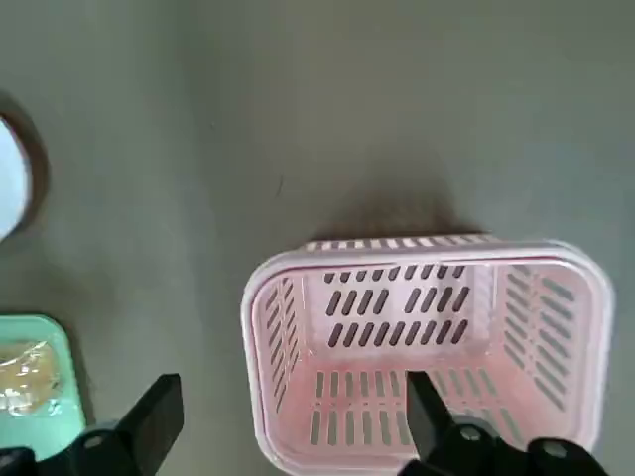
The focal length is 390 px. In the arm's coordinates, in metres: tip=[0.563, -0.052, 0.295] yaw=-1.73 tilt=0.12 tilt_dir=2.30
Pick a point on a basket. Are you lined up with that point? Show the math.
Basket: pixel (506, 321)
Spot straight below the gripper: (331, 235)
Offset right in the image: about 0.189 m
Offset up in the image: about -0.089 m
Image right, in the arm's axes = (cos(yaw), sin(yaw)) = (cos(-1.73), sin(-1.73)) = (-0.159, -0.987)
Image up, in the arm's axes = (-sin(yaw), cos(yaw)) = (0.987, -0.159)
Move = offset right * image right + offset up * image up = 0.189 * (-0.159, -0.987) + (-0.089) * (0.987, -0.159) = (-0.118, -0.172) m
Goal = tip + move = (0.563, -0.052) + (-0.118, -0.172) = (0.445, -0.224) m
Length of the move = sqrt((-0.118)^2 + (-0.172)^2) = 0.209 m
Lined up (within 0.02 m)? 0.209 >= 0.02, so no
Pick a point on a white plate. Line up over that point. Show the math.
White plate: pixel (14, 161)
Spot straight below the gripper: (331, 235)
Offset right in the image: about -0.352 m
Offset up in the image: about 0.087 m
Image right, in the arm's axes = (cos(yaw), sin(yaw)) = (cos(-1.73), sin(-1.73)) = (-0.159, -0.987)
Image up, in the arm's axes = (-sin(yaw), cos(yaw)) = (0.987, -0.159)
Move = offset right * image right + offset up * image up = -0.352 * (-0.159, -0.987) + 0.087 * (0.987, -0.159) = (0.142, 0.334) m
Goal = tip + move = (0.563, -0.052) + (0.142, 0.334) = (0.705, 0.282) m
Length of the move = sqrt(0.142^2 + 0.334^2) = 0.363 m
Lined up already (within 0.02 m)? 0.363 >= 0.02, so no
